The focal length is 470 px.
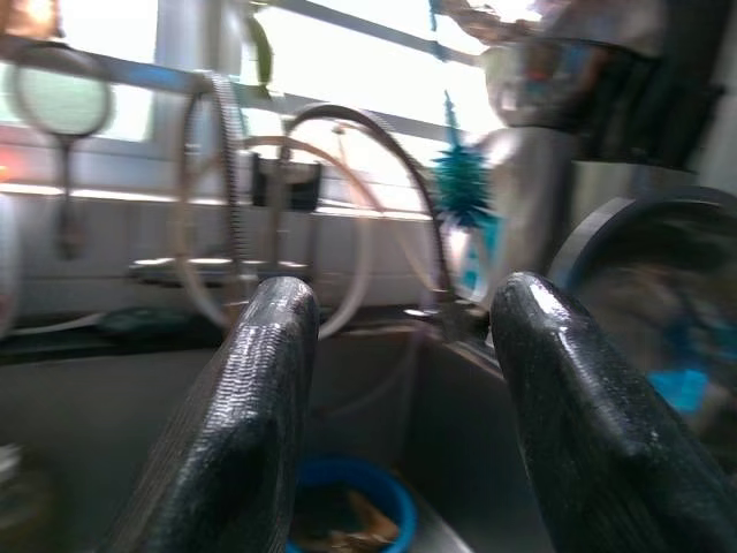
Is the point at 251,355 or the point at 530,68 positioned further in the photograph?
the point at 530,68

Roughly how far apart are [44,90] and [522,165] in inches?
19.10

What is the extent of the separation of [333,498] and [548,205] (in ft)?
1.40

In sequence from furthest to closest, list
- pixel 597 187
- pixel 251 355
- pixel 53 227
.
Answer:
1. pixel 597 187
2. pixel 53 227
3. pixel 251 355

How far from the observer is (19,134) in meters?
0.45

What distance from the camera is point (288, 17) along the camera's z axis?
53.1cm

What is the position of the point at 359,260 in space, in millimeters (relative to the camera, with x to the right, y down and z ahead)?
(-15, -17, 579)

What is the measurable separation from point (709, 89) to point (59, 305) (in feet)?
2.30

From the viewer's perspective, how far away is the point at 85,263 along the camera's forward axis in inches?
17.45

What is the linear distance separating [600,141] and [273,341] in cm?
52.9

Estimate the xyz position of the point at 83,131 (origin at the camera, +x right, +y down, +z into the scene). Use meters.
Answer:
(-0.269, -0.132, 0.422)

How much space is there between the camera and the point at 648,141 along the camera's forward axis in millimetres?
482

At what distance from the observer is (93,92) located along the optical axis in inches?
16.53

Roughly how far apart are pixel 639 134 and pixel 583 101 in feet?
0.23

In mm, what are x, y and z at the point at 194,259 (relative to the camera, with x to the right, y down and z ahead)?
(-174, -14, 447)

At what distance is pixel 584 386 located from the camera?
6.4 cm

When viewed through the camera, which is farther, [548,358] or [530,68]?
[530,68]

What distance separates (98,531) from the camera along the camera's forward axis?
0.44 m

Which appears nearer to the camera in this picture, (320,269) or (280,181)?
(280,181)

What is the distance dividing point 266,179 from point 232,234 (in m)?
0.21

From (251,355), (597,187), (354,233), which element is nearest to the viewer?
(251,355)

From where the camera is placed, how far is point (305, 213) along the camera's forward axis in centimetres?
53.8

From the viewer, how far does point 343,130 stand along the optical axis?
0.49 metres
